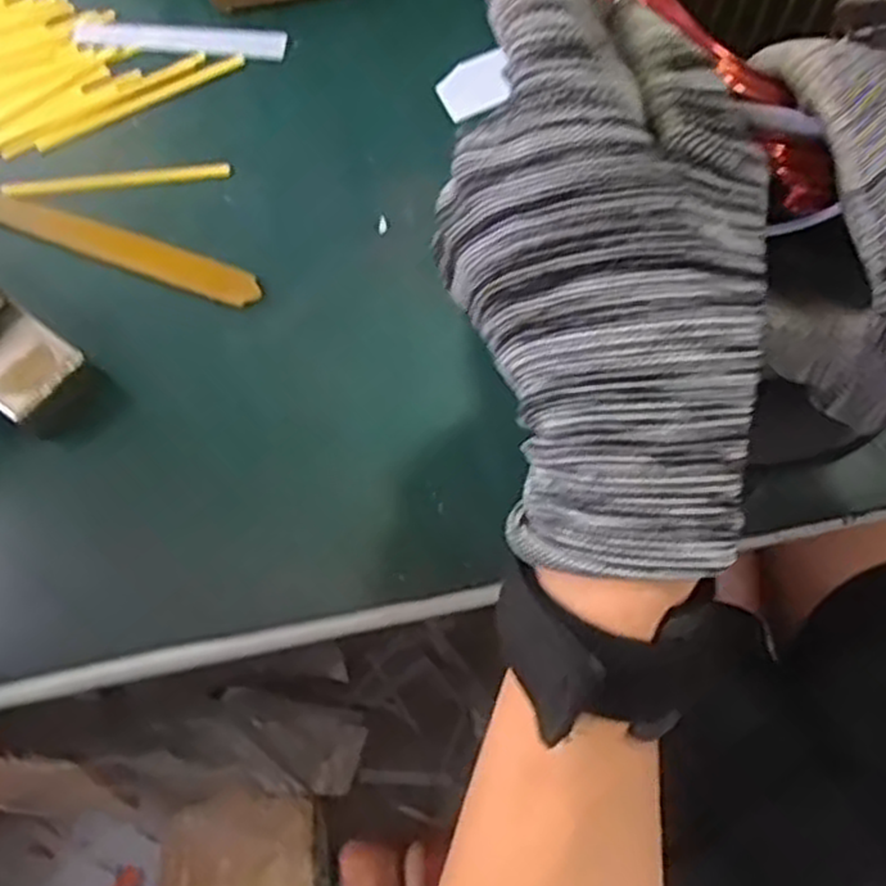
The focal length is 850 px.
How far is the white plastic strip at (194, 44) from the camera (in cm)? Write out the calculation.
Edges: (74, 33), (286, 48)
Physical size ≈ 11.0 cm
Size in the image = sqrt((286 - 74)^2 + (48 - 33)^2) = 213 px
Distance from the camera = focal length * physical size / size in the image = 850 * 11.0 / 213 = 43.9 cm
